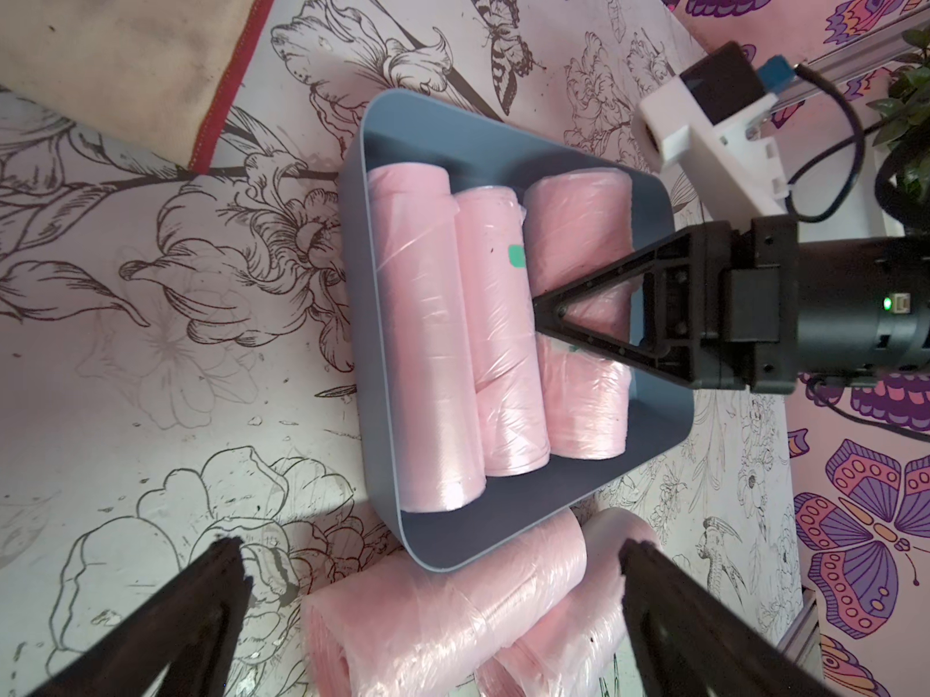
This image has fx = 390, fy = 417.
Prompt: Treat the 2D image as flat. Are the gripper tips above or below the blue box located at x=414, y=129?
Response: below

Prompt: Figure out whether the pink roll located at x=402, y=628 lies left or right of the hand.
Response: left

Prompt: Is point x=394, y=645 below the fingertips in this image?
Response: yes

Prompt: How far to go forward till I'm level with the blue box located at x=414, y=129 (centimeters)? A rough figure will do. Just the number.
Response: 14

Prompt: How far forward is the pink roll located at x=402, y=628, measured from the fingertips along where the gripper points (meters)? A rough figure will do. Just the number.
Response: 0.02

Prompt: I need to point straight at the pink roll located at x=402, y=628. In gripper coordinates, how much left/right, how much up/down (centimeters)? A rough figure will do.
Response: left 1, down 6

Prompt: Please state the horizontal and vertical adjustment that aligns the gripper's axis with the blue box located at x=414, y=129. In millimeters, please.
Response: left 11, up 88

